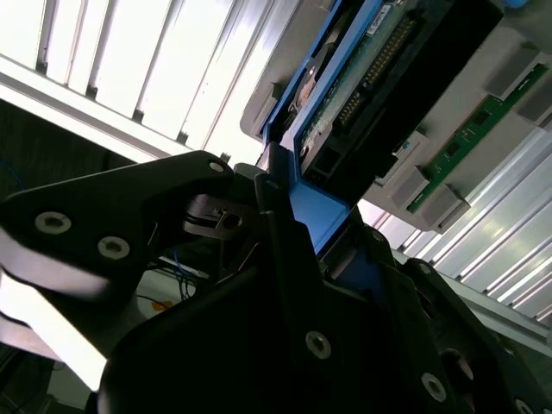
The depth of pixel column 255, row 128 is 27.3 centimetres.
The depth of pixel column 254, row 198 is 11.3 centimetres.
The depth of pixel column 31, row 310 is 6.8 centimetres.
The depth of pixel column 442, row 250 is 34.5 centimetres.
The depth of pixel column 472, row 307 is 39.2 centimetres.
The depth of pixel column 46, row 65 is 26.7 centimetres.
